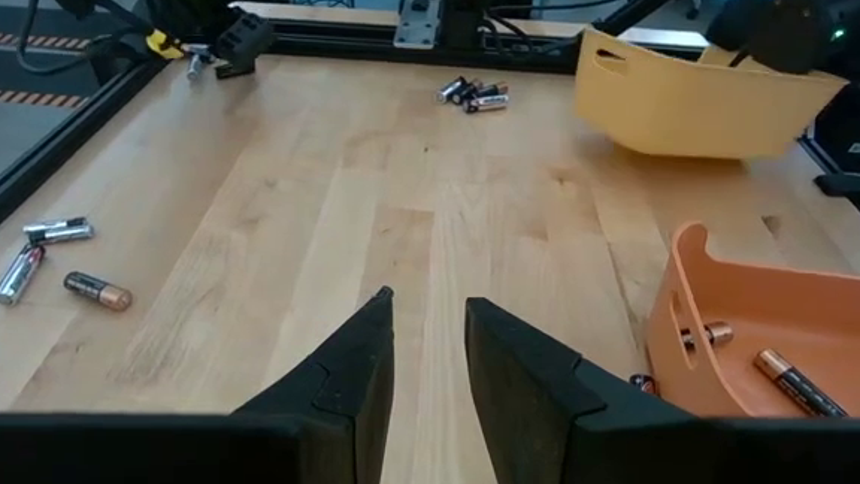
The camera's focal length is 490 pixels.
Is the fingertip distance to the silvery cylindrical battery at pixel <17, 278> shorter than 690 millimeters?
Yes
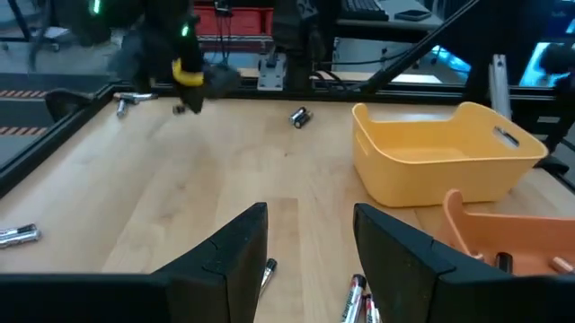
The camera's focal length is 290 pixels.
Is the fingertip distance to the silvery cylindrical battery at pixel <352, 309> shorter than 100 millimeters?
No
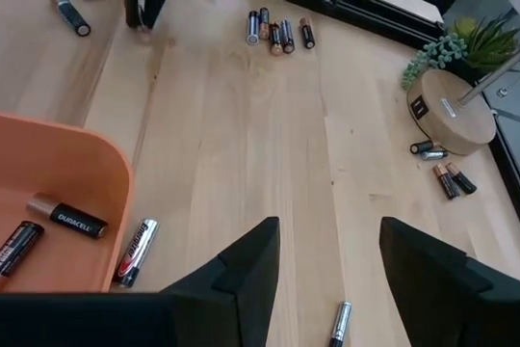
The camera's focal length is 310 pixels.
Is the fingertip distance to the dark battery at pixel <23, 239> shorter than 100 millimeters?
No
